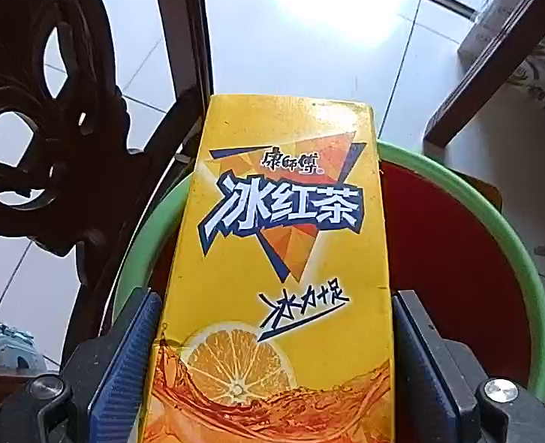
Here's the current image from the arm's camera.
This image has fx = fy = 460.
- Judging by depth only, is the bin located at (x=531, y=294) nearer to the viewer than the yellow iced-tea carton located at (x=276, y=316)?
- no
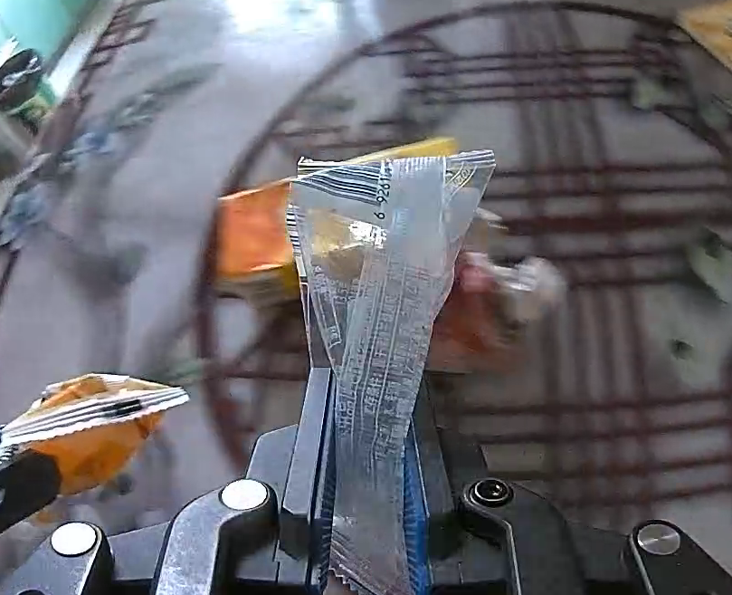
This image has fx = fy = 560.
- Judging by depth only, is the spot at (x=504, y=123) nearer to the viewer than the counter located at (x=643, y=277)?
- no
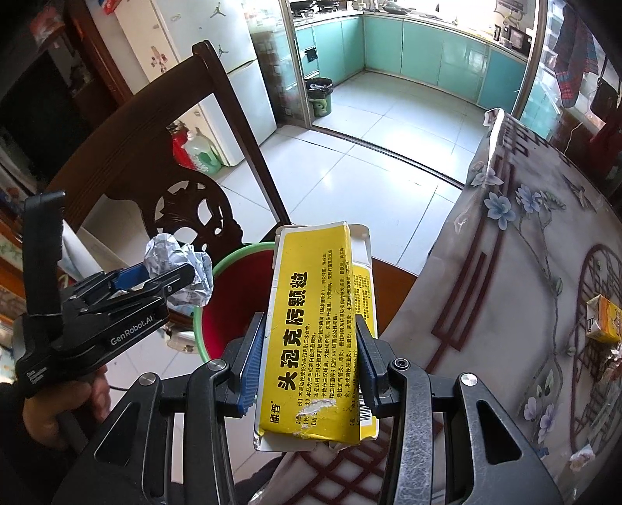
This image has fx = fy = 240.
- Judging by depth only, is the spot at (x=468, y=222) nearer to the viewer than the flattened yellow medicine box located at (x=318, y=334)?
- no
